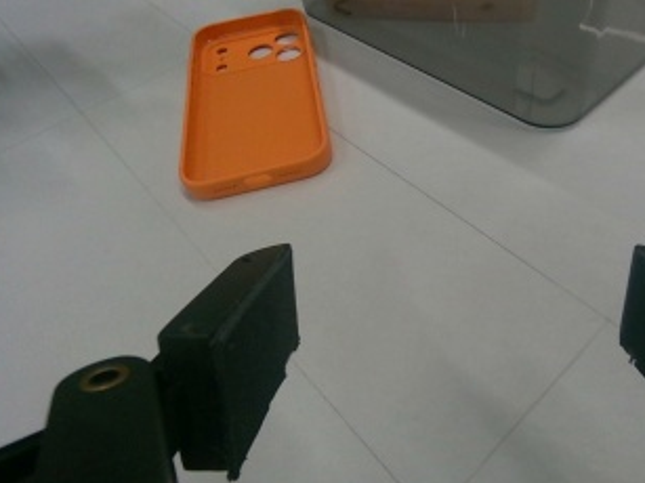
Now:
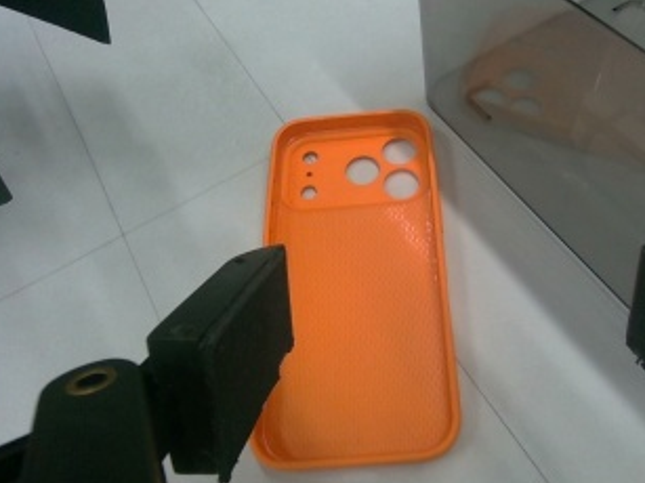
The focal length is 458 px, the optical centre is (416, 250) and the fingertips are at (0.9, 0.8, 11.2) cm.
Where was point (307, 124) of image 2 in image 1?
[216, 28]
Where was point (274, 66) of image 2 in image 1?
[192, 12]
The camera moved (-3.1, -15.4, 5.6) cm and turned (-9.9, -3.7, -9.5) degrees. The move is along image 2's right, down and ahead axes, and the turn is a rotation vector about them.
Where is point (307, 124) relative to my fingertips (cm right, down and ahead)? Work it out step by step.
In image 1: (216, 28)
Lens distortion: small
Without the rotation = (216, 28) rotated by (9.9, 3.7, 9.5) degrees = (279, -104)
Shift in y = -104 − 124 = -228 px
Pixels from centre = -104 − 250 = -354 px
Depth = (focal length × move down − pixels from centre × move ahead) / shift = (458 × (-15.4) − (-354) × 5.6) / (-228) = (-7053.2 − (-1982.4)) / (-228) = -5070.8 / (-228) = 22.2 cm
Right of the camera = (x − centre x) × depth / focal length = (307 − 416) × 22.2 / 458 = -5.3 cm
Down from the camera = (y − centre y) × depth / focal length = (124 − 250) × 22.2 / 458 = -6.1 cm
From the fingertips = (right, down, depth) − fingertips = (-5.3, -6.1, 22.2) − (0.9, 0.8, 11.2) = (-6.2, -6.9, 11.0) cm
If I closed now, would that point be between the fingertips? no
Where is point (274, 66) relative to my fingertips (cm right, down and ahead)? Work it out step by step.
In image 1: (192, 12)
Lens distortion: small
Without the rotation = (192, 12) rotated by (9.9, 3.7, 9.5) degrees = (256, -127)
Shift in y = -127 − 66 = -193 px
Pixels from centre = -127 − 250 = -377 px
Depth = (focal length × move down − pixels from centre × move ahead) / shift = (458 × (-15.4) − (-377) × 5.6) / (-193) = (-7053.2 − (-2111.2)) / (-193) = -4942 / (-193) = 25.6 cm
Right of the camera = (x − centre x) × depth / focal length = (274 − 416) × 25.6 / 458 = -7.9 cm
Down from the camera = (y − centre y) × depth / focal length = (66 − 250) × 25.6 / 458 = -10.3 cm
From the fingertips = (right, down, depth) − fingertips = (-7.9, -10.3, 25.6) − (0.9, 0.8, 11.2) = (-8.8, -11.1, 14.4) cm
If I closed now, would that point be between the fingertips? no
